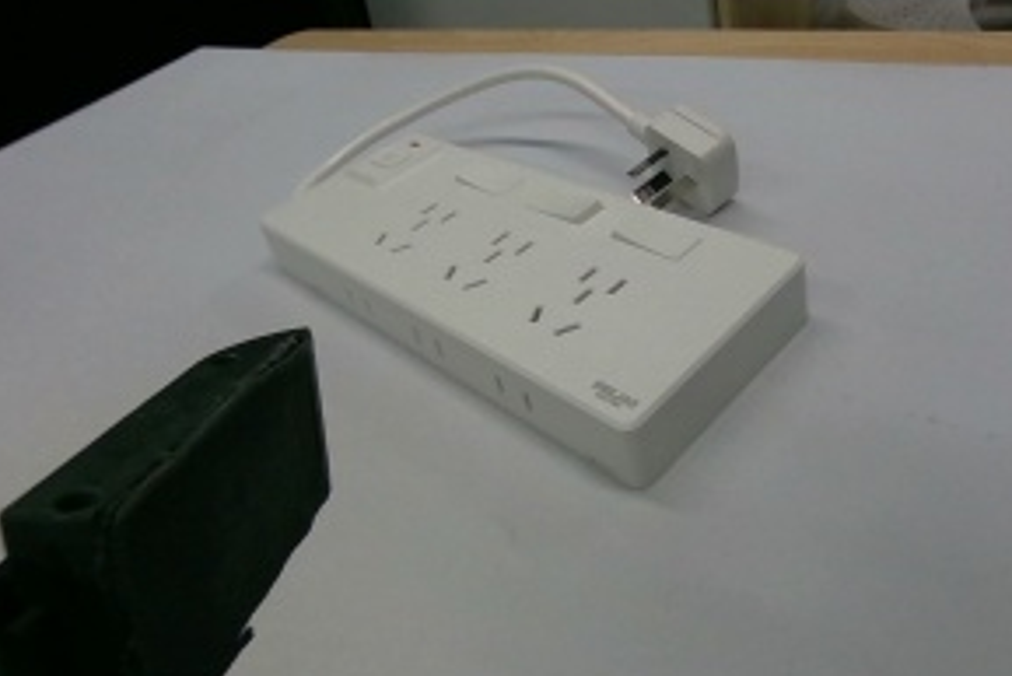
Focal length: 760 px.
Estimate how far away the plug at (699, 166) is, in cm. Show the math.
Physical size ≈ 3.4 cm
Endpoints: (653, 151), (736, 178)
Size in the image = sqrt((736 - 653)^2 + (178 - 151)^2) = 87 px
Distance from the camera = focal length * physical size / size in the image = 760 * 3.4 / 87 = 29.7 cm
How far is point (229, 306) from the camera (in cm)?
31.7
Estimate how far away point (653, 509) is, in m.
0.20
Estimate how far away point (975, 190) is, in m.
0.29
